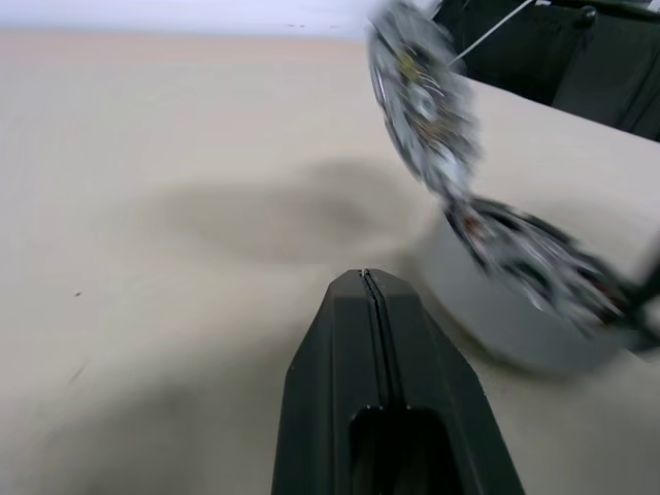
Q: distance camera pixel (x=447, y=57)
A: That's 5.9 inches.
Q: Give me the depth of pixel (x=536, y=223).
A: The depth is 6.8 inches.
Q: If you measured from the camera, would pixel (x=459, y=97) or pixel (x=397, y=287) be closer?
A: That's pixel (x=397, y=287).
Q: Distance to pixel (x=442, y=65) exceeds distance to pixel (x=200, y=430) by how much?
A: 1.3 inches, approximately.
Q: What distance separates pixel (x=622, y=72) from the camera?
A: That's 34.2 inches.
